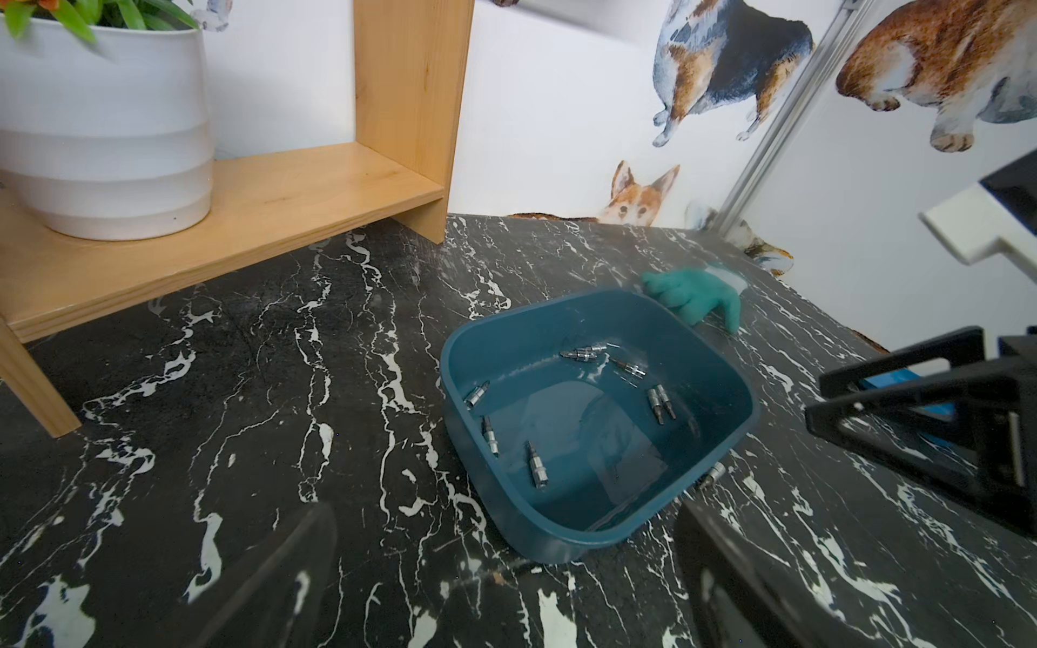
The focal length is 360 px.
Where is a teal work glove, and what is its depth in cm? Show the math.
Pixel: (689, 291)
Endpoints: (643, 282), (740, 304)
Apparent size = √((740 − 643)² + (304 − 282)²) = 99 px
Real size ≈ 13.8 cm
Depth = focal length × real size / apparent size = 360 × 13.8 / 99 = 50.2 cm
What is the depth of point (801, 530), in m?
0.291
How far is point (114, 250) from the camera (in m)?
0.231
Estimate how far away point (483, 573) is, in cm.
21.7
